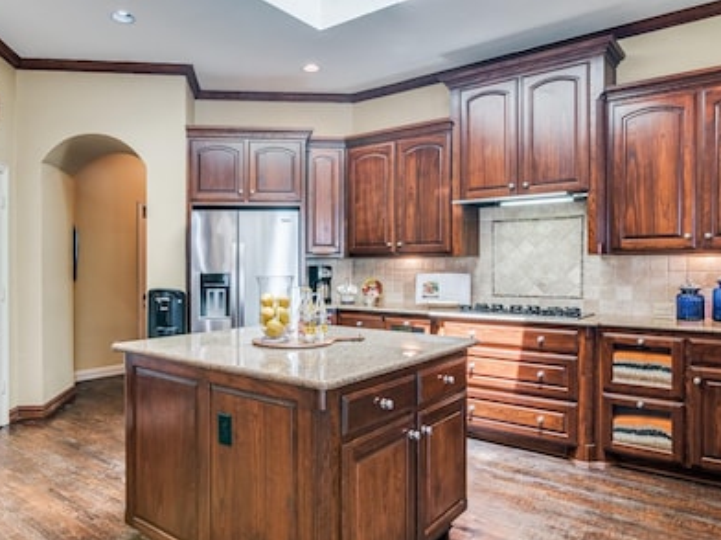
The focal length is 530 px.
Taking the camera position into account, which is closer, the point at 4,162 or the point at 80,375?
the point at 4,162

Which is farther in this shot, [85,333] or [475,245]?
[85,333]

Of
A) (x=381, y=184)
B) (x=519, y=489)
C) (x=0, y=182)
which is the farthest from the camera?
(x=381, y=184)

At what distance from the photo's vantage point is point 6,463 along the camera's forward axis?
3.24 metres

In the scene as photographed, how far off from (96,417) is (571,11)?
15.6 feet

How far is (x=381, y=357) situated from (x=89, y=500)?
194cm

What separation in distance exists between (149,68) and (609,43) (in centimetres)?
352

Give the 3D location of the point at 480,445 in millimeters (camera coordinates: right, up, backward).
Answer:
(860, -1288, -4044)

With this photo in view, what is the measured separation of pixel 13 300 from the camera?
409 centimetres

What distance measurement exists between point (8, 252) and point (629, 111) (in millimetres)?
4694

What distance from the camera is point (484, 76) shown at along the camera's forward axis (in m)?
4.29

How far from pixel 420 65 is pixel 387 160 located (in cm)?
85

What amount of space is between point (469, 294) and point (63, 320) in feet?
12.2

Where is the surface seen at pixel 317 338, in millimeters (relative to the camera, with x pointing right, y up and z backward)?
(-209, -319, -2462)

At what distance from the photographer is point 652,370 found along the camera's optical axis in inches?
138

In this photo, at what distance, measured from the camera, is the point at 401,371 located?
2.12 metres

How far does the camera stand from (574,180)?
13.1 feet

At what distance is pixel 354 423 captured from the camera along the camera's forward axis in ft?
6.07

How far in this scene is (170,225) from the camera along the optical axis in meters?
4.51

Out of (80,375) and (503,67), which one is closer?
(503,67)

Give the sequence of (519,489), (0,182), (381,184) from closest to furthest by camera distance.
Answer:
(519,489) < (0,182) < (381,184)

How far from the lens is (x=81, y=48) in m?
4.00

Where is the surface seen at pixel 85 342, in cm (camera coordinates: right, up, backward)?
(-308, -81, -564)
